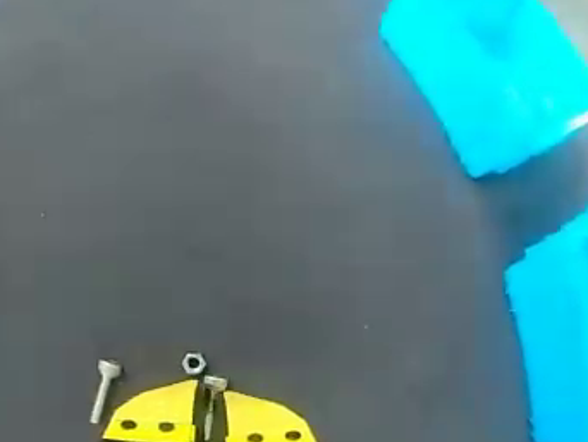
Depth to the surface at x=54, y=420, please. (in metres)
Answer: 0.096 m
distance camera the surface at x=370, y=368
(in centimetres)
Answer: 13.6 cm
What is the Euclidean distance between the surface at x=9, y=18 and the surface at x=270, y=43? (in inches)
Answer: 6.2 in
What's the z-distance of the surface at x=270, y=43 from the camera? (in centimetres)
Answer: 17.4 cm
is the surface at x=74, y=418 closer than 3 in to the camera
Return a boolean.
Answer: false
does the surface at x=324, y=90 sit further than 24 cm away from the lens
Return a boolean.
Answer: false
